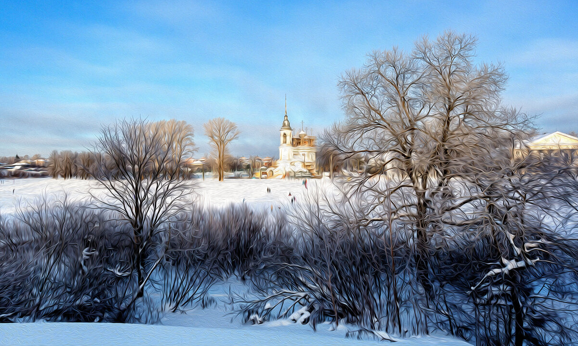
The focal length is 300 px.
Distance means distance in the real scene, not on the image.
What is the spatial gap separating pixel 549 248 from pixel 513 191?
6.22 ft

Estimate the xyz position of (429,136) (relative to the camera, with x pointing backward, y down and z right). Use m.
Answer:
(-10.58, -1.31, 5.00)

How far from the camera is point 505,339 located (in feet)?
26.8

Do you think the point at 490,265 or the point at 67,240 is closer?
the point at 490,265

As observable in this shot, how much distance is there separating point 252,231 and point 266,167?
183 feet

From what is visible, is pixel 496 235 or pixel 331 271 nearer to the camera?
pixel 496 235

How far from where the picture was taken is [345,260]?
10.8 meters

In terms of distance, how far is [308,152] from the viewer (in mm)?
64564

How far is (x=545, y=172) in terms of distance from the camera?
7.78 metres

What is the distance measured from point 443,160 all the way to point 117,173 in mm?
11521

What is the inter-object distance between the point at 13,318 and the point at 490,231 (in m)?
14.6

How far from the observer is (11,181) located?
32.5 meters

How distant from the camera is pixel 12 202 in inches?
891

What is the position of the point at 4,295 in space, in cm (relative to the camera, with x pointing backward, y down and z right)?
(-932, 384, -896)

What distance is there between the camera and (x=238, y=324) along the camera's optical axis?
1039 cm

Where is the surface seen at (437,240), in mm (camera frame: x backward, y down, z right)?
(-10524, 2379, 5266)

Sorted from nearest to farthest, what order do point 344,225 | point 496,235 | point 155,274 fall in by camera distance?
point 496,235 < point 344,225 < point 155,274

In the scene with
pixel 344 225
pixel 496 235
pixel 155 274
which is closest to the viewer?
pixel 496 235

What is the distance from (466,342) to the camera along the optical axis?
697 cm

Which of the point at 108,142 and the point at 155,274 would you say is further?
the point at 155,274

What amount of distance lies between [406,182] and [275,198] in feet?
51.1

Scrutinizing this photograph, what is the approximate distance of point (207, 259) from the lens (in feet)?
45.6

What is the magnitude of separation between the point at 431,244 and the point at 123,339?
887 centimetres
